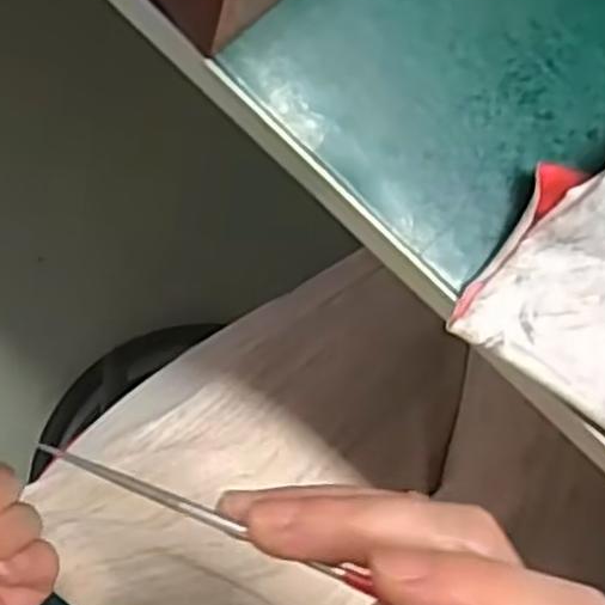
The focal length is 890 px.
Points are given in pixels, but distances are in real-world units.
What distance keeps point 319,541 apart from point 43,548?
0.419ft

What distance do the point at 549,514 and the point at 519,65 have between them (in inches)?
8.39

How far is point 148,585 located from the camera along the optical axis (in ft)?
1.13

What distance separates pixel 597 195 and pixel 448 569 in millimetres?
90

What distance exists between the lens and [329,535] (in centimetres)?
18.0

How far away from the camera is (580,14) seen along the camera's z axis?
0.708 feet

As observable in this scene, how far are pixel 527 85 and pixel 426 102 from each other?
0.077 feet

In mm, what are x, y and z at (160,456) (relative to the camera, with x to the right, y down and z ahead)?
(-62, 68, 381)

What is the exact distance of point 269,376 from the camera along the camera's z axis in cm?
40.0

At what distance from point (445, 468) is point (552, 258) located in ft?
0.69

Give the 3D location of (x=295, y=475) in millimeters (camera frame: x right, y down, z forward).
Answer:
(-3, 74, 376)

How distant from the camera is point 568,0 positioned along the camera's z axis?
0.708ft

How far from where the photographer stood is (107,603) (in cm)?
33.6

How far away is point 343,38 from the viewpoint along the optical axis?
0.21 m

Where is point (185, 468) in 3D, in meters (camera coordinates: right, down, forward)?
(-0.051, 0.072, 0.377)

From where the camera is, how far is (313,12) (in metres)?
0.21

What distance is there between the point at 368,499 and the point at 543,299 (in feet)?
0.21

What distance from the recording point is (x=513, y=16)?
0.21m
